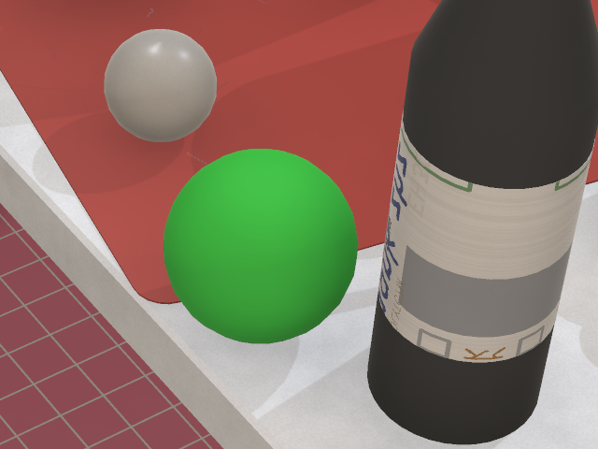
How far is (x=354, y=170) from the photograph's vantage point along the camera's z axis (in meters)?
0.829

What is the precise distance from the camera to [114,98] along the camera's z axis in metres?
0.812

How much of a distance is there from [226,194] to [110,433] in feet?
3.075

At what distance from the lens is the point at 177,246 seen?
72.6cm

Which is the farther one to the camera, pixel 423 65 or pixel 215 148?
pixel 215 148

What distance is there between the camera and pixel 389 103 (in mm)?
861

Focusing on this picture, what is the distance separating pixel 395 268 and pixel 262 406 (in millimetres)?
74

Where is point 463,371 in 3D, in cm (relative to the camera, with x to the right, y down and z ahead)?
(5.4, 4.8, 70.7)

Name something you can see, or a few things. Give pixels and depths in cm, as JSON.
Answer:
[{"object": "ball", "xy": [260, 246], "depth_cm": 71.2}]

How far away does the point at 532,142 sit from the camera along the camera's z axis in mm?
642

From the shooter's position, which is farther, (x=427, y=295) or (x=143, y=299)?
(x=143, y=299)

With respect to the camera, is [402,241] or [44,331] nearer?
[402,241]

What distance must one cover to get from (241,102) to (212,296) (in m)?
0.152

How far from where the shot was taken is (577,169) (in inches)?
26.08

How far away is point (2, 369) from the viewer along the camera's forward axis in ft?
5.492

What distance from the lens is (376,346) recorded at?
732 millimetres

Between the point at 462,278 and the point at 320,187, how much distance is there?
0.071 metres

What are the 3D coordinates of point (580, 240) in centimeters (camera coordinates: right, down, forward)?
(10.5, 0.6, 81.1)
